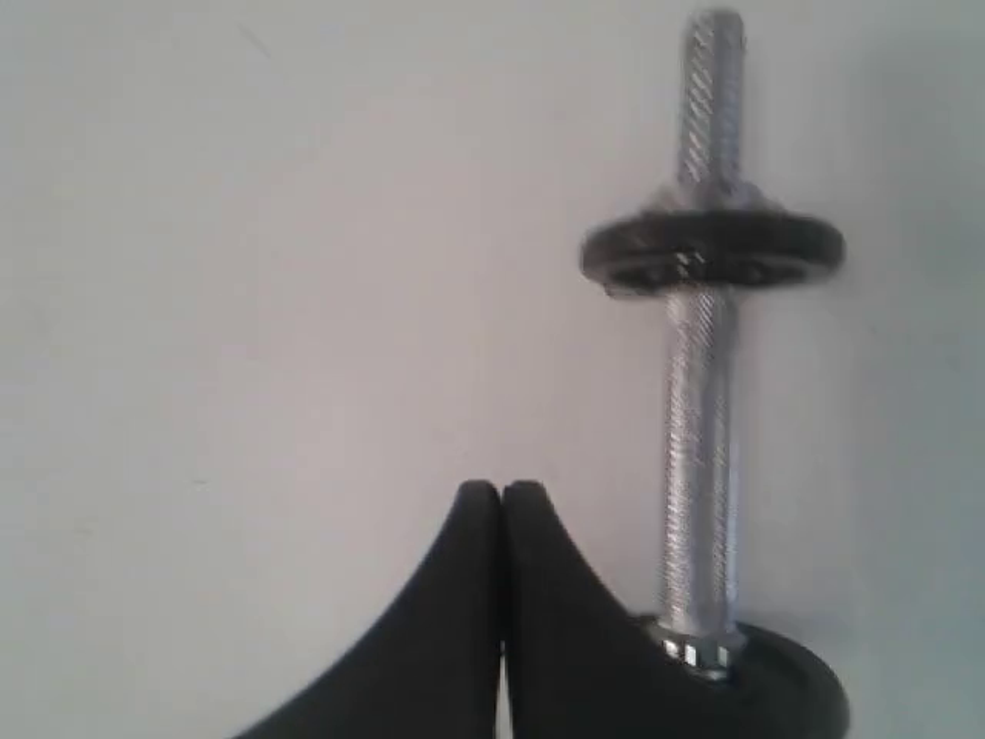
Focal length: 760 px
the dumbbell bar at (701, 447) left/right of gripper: Right
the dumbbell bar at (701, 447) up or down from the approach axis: Down
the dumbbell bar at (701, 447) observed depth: 27.9 cm
